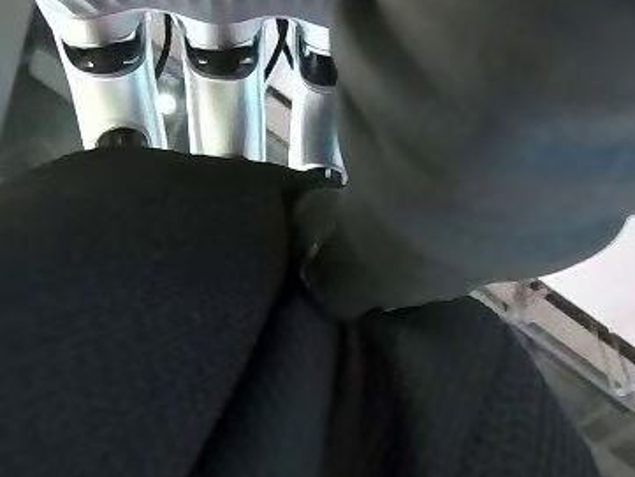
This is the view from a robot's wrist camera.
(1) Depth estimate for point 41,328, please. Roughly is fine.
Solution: 60 millimeters
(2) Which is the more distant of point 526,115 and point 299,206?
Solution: Point 299,206
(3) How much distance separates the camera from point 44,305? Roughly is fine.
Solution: 61 millimeters
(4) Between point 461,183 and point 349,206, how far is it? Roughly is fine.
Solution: 15 millimeters
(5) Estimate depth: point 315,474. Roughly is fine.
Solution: 63 millimeters
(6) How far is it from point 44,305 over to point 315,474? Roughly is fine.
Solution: 38 millimeters
